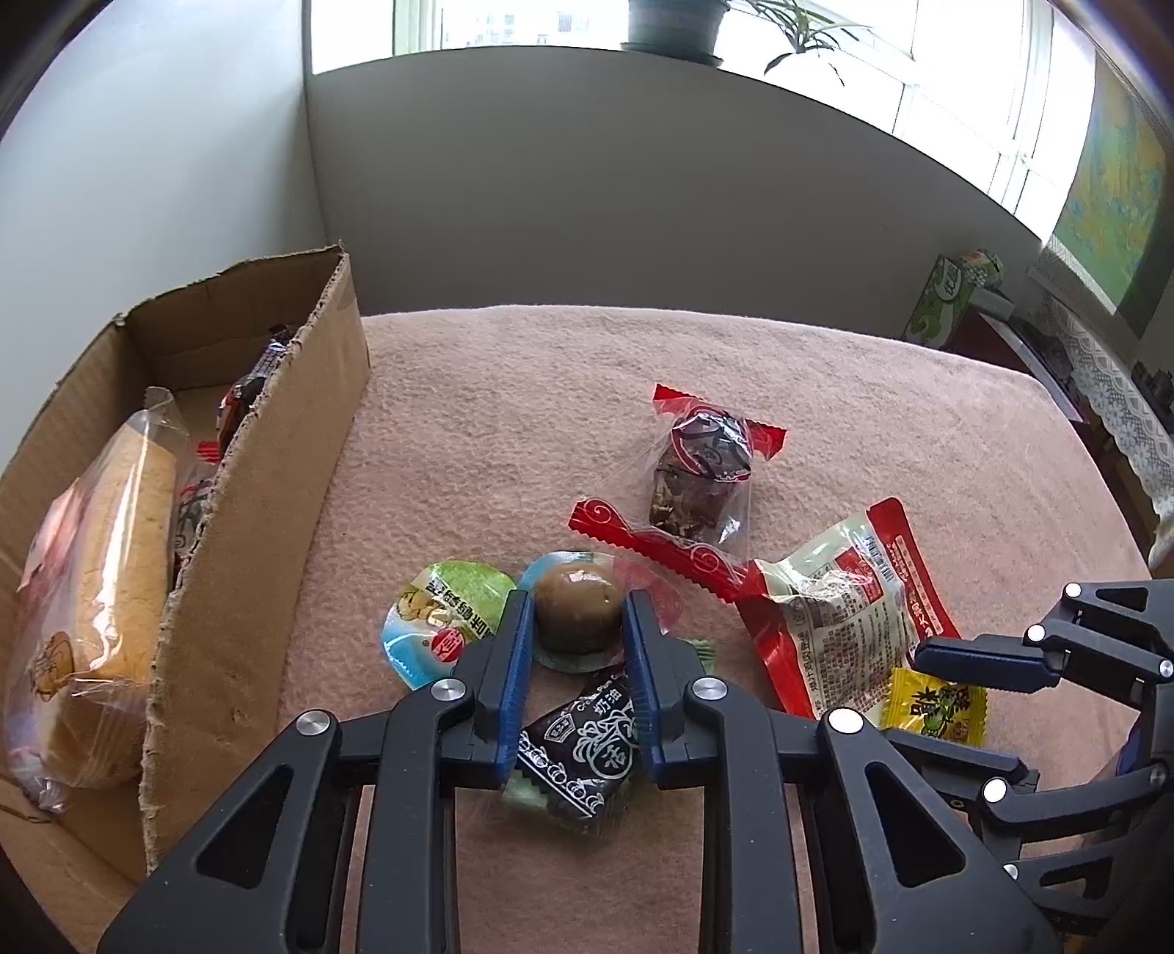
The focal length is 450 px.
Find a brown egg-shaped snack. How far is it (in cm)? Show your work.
Location: (577, 597)
Opposite edges: (577, 561), (577, 654)
Size in pixels = 654 - 561 = 93 px
Physical size ~ 2.5 cm
Depth = focal length * physical size / size in pixels = 450 * 2.5 / 93 = 12.1 cm
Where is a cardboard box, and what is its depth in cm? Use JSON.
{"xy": [238, 548], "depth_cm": 8.3}
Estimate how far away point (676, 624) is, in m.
0.13
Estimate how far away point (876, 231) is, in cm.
57.2
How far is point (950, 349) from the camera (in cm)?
63.4
